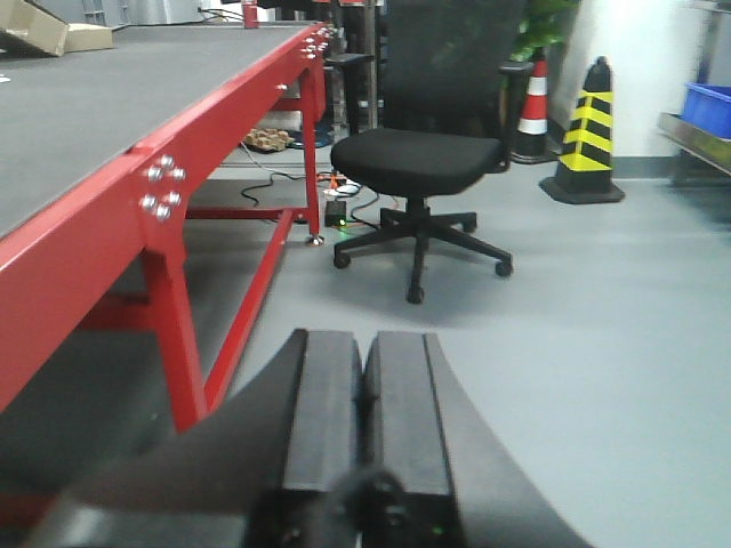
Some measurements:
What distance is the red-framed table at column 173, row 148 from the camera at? 0.748 metres
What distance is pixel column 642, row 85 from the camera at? 2.616 metres
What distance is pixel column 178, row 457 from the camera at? 0.077 metres
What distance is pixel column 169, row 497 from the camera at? 0.067 metres
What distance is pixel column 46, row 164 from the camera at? 0.640 metres
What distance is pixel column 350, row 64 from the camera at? 1.884 metres
